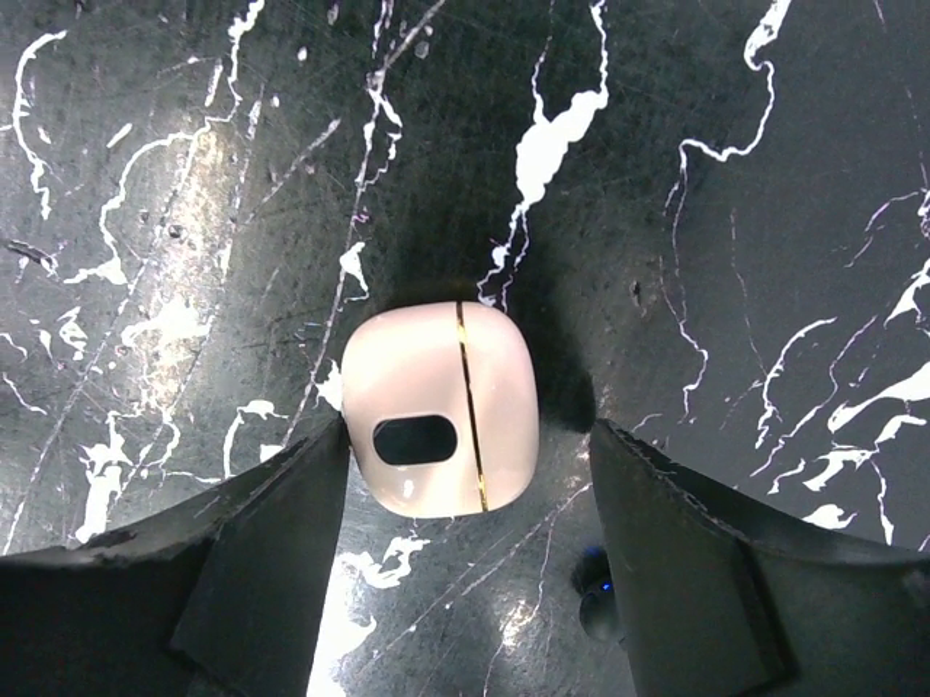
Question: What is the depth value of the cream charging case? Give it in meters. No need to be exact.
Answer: About 0.12 meters.

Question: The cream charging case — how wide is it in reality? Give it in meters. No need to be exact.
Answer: About 0.04 meters.

